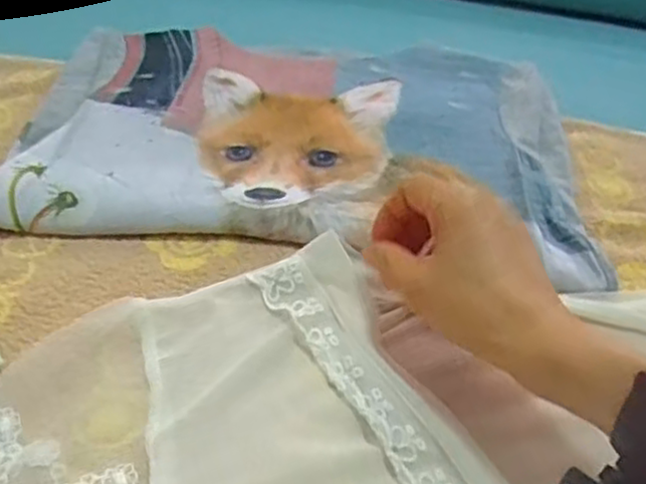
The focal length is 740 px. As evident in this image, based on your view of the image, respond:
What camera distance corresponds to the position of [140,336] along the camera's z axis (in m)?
0.367

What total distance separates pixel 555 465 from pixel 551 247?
0.143 m

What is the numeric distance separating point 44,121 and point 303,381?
11.26 inches

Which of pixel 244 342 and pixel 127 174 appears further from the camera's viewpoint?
pixel 127 174

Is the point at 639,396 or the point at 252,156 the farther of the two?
the point at 252,156

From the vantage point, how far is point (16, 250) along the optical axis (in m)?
0.427

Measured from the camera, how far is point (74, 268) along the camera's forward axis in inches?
16.23

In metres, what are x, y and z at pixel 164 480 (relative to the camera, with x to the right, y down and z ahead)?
(-0.067, 0.100, 0.309)

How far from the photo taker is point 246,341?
0.378m

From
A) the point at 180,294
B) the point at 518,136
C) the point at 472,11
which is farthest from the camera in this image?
the point at 472,11

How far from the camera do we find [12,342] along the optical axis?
36.9 centimetres

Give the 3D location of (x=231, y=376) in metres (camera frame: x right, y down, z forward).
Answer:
(-0.045, 0.066, 0.361)

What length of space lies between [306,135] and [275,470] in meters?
0.267

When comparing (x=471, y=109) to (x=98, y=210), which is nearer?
(x=98, y=210)

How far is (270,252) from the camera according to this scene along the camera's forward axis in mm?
439

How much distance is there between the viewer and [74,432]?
33.4 cm

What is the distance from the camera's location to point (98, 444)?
1.085ft

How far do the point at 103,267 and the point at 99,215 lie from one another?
38 millimetres

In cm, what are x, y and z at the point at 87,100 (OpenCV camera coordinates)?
(-17.1, -10.3, 53.4)

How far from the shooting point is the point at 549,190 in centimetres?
49.1

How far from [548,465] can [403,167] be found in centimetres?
22.5

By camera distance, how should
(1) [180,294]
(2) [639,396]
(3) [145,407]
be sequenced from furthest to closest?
(1) [180,294], (3) [145,407], (2) [639,396]

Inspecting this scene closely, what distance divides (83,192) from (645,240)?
360 mm
